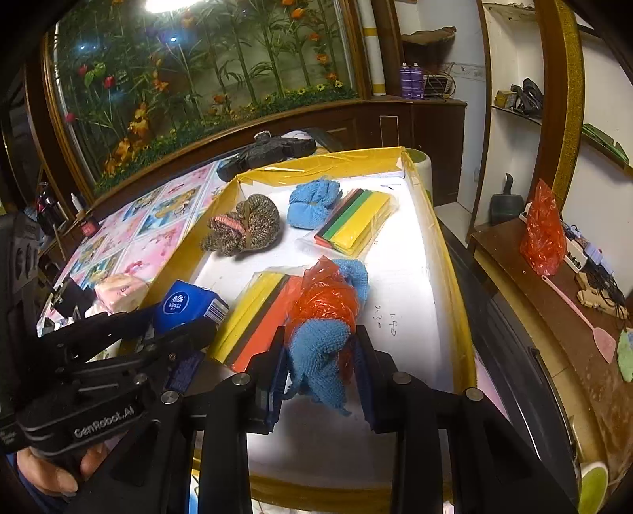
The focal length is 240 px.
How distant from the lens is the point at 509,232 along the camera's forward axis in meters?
0.804

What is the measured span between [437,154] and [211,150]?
1.299m

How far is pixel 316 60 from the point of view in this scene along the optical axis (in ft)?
3.323

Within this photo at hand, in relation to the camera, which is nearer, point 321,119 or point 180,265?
point 180,265

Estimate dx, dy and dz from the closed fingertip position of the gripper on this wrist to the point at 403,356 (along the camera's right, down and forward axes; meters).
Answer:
(0.050, 0.015, 0.012)

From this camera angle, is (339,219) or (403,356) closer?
(403,356)

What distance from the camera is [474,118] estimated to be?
1.070m

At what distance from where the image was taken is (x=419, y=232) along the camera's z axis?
0.216 m

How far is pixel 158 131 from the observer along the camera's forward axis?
1007 millimetres

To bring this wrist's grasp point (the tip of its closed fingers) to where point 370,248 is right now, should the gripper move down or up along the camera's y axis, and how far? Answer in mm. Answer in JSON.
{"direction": "up", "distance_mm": 57}

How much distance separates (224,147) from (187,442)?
132.6 centimetres

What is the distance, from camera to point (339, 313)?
11.9 centimetres

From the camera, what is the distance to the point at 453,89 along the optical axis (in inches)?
41.42

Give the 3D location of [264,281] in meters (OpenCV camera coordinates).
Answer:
(-0.043, 0.007, 0.196)

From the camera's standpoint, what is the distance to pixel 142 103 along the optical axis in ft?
2.846

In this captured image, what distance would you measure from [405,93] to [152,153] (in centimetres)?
144.7

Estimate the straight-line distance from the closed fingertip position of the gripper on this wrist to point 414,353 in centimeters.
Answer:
6.0

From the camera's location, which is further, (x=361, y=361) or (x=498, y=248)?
(x=498, y=248)

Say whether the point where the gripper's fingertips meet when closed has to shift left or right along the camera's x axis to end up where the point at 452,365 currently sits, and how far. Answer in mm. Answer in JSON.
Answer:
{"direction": "right", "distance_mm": 70}

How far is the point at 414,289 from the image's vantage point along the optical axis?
0.174 meters

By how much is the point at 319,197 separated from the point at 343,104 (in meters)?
1.124

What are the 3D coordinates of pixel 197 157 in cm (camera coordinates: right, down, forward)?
(-62.7, -59.2, 109.8)

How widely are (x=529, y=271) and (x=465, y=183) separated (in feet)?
3.344

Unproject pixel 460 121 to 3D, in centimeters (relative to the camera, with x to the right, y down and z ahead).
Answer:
(87.0, -92.4, 116.8)

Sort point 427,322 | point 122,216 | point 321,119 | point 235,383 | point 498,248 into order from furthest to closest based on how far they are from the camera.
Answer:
point 321,119 → point 498,248 → point 122,216 → point 427,322 → point 235,383

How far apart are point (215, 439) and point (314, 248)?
0.190 meters

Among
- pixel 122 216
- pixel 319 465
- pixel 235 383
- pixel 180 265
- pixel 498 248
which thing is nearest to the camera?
pixel 235 383
